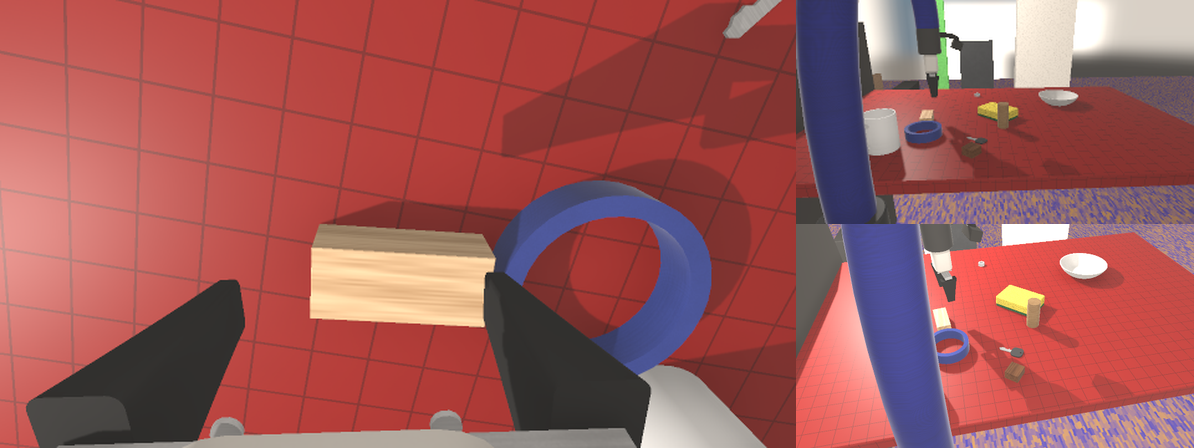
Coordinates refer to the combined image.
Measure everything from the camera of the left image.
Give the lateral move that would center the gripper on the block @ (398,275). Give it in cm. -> right 1.1 cm
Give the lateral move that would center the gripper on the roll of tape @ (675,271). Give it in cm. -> right 13.9 cm
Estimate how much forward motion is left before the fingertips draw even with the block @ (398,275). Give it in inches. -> 2.1 in
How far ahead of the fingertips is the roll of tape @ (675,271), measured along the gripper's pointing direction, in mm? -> 73 mm
